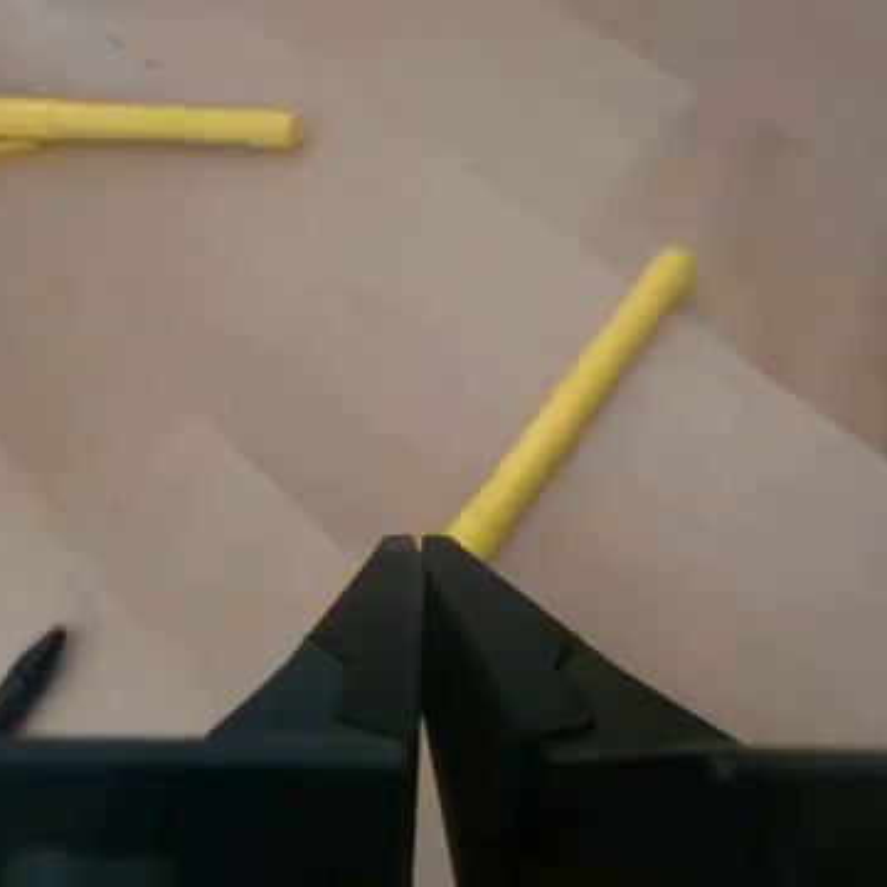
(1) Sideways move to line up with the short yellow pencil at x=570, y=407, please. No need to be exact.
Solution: right 42 mm
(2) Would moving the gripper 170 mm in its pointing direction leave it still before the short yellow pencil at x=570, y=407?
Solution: no
